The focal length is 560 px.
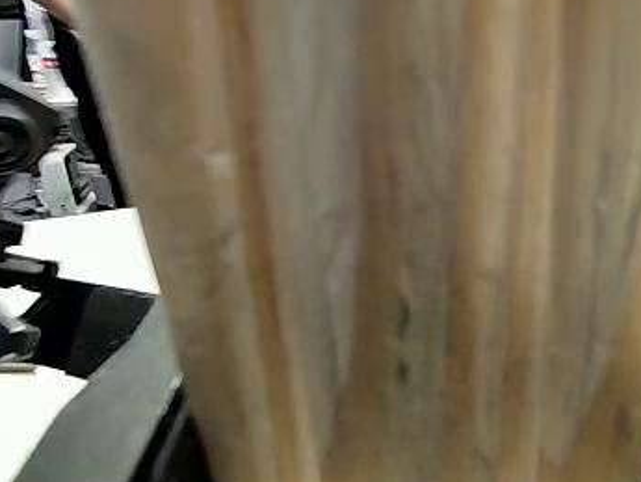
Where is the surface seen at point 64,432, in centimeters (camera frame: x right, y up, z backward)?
(-2.5, -1.9, -6.3)

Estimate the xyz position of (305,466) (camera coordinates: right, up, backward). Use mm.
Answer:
(-1, -23, -61)

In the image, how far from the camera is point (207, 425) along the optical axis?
2.41 inches

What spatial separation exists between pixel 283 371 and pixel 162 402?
13 millimetres

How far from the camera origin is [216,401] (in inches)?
2.36

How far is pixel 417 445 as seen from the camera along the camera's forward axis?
2.30 inches

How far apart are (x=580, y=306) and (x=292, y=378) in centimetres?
2.9

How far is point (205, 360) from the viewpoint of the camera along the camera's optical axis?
0.059 meters

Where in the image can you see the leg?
(417, 160)

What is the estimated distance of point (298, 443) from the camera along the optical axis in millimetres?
60

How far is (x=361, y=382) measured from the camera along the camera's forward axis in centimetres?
5.7

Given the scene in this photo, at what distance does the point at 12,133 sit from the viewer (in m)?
0.225

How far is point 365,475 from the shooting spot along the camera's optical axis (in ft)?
0.200

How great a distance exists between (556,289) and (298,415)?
2.9cm
